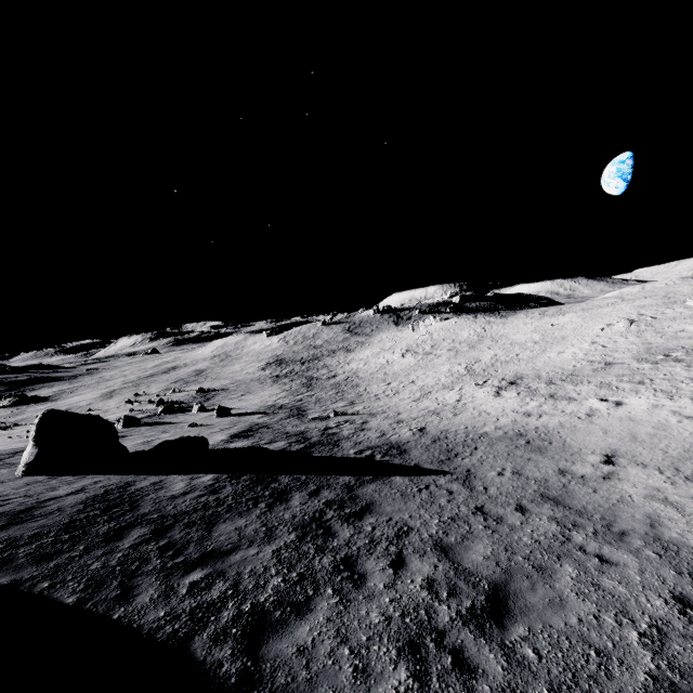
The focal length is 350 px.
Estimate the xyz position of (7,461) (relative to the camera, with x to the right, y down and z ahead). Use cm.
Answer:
(-1727, 587, 1762)

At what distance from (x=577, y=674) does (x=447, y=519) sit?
14.0 ft

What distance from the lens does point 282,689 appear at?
4.54 m

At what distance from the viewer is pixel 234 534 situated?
8.41 metres

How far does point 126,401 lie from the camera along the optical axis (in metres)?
55.8

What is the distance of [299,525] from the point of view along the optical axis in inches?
345

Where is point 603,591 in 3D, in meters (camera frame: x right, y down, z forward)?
(4.55, 4.34, 6.14)

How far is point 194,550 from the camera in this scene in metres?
7.77

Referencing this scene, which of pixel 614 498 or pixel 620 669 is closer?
pixel 620 669

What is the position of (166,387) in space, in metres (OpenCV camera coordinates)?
(-36.00, 8.11, 69.19)

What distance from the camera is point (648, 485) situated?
9805 mm

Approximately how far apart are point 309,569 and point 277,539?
4.60ft

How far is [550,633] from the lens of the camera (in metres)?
5.29

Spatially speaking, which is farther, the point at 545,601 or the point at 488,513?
the point at 488,513

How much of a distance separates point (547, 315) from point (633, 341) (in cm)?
2501

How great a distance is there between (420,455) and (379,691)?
9.94 meters

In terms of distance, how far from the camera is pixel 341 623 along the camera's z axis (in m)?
5.61

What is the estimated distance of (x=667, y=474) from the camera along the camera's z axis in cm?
1020

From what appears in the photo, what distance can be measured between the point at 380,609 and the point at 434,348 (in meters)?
53.5

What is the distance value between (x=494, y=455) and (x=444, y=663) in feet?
31.6

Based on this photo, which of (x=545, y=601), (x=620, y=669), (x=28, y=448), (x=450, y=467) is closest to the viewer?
(x=620, y=669)

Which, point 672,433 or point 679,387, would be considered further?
point 679,387

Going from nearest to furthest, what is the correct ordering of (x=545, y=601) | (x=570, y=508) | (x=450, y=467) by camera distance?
(x=545, y=601) → (x=570, y=508) → (x=450, y=467)
